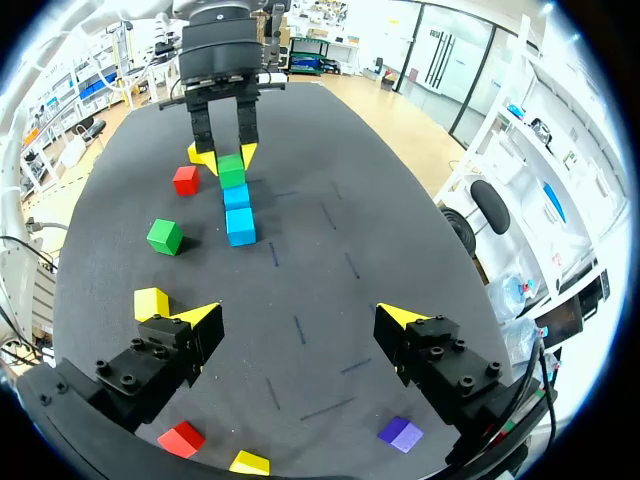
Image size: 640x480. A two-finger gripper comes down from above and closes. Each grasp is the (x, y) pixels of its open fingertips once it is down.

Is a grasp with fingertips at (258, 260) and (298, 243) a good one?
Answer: No

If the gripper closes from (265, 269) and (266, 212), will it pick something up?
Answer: No

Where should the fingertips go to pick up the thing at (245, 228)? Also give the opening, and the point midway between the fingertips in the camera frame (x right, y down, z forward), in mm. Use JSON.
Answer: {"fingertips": [[221, 234], [263, 228]], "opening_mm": 51, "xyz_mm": [-75, -2, 239]}

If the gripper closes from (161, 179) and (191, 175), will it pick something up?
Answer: No

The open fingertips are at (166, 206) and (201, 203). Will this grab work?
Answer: No

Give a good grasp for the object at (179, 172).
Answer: [[167, 186], [212, 180]]

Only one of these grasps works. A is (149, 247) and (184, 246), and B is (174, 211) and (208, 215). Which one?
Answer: A

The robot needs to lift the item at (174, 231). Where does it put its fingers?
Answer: [[152, 257], [184, 223]]

